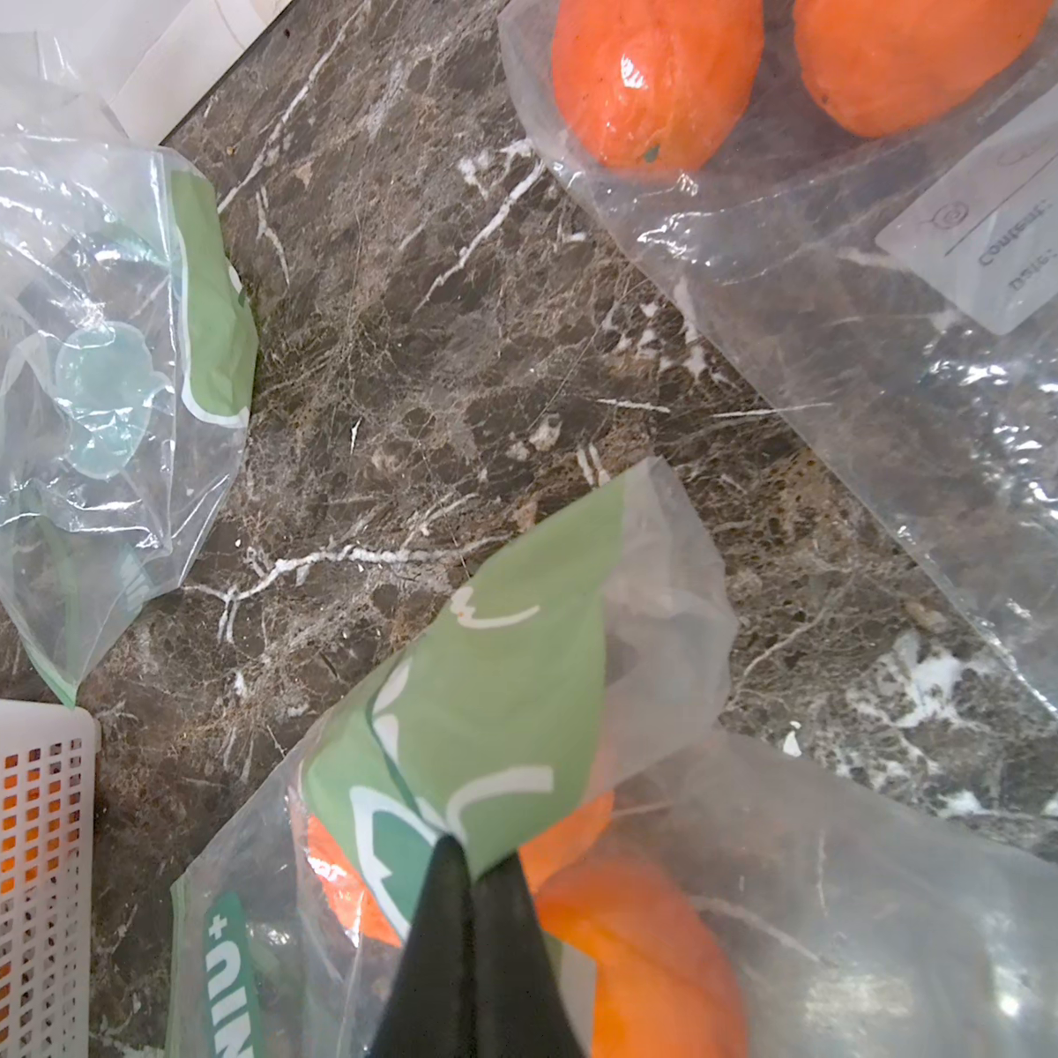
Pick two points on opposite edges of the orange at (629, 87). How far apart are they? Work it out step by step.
Actual size ≈ 6.7 cm
Edges: (554, 87), (752, 87)
Size in pixels = 752 − 554 = 198 px
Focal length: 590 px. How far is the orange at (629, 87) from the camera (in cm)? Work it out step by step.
Depth = focal length × actual size / size in pixels = 590 × 6.7 / 198 = 20.0 cm
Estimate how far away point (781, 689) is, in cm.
21.1
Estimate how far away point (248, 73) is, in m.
0.383
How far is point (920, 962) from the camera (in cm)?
18.1
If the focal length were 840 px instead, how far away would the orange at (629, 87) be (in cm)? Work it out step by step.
Depth = focal length × actual size / size in pixels = 840 × 6.7 / 198 = 28.4 cm
